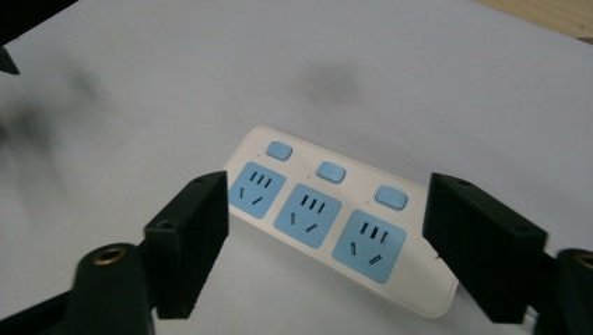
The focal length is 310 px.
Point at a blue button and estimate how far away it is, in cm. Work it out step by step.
Pixel: (389, 197)
Edges: (378, 190), (404, 203)
Span in the image = sqrt((404 - 378)**2 + (203 - 190)**2) = 29 px
Actual span ~ 1.7 cm
Depth = focal length * actual span / span in the image = 310 * 1.7 / 29 = 18.2 cm
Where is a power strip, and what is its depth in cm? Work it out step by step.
Pixel: (339, 208)
Edges: (323, 263), (371, 168)
Span in the image = sqrt((371 - 323)**2 + (263 - 168)**2) = 106 px
Actual span ~ 6.8 cm
Depth = focal length * actual span / span in the image = 310 * 6.8 / 106 = 19.9 cm
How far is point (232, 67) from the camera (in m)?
0.31
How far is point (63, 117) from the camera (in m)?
0.34
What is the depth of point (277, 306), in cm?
20.0
